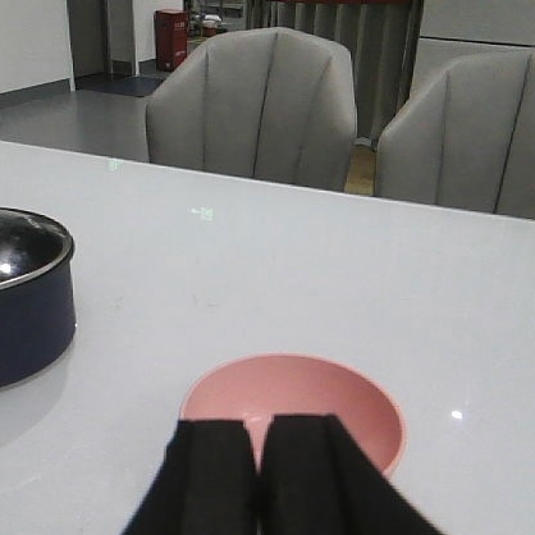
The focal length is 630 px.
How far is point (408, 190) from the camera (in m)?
1.259
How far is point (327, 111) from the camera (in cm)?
131.6
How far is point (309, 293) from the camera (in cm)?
64.4
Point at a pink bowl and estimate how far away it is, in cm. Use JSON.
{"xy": [251, 389], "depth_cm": 43.0}
